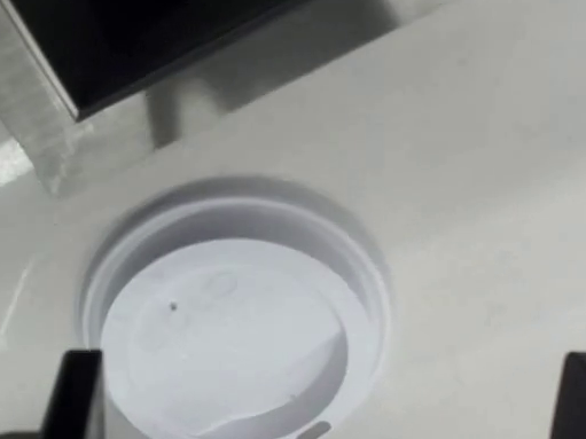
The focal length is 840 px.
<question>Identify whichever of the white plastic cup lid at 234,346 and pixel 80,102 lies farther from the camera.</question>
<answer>white plastic cup lid at 234,346</answer>
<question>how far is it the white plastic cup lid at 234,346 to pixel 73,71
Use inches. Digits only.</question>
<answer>3.6</answer>
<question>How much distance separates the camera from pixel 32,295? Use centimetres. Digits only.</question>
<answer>23.6</answer>
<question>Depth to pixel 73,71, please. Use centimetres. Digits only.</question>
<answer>21.3</answer>
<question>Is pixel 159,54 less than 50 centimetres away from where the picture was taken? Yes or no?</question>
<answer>Yes</answer>
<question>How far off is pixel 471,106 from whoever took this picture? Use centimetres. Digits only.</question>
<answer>22.2</answer>
